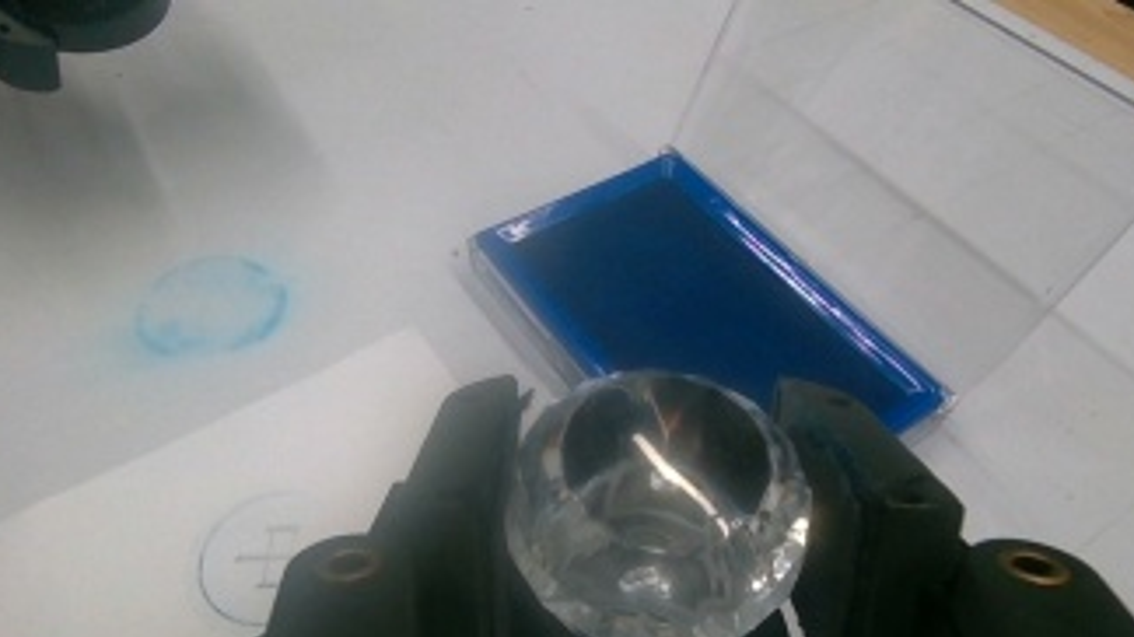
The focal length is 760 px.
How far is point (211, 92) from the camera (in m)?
0.318
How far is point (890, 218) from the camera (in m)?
0.286
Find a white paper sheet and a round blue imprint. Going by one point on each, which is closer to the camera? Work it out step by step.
White paper sheet: pixel (124, 579), depth: about 20.0 cm
Round blue imprint: pixel (211, 309), depth: about 25.3 cm
Depths: 20.0 < 25.3
Closer to the camera: white paper sheet
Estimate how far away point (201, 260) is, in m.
0.265
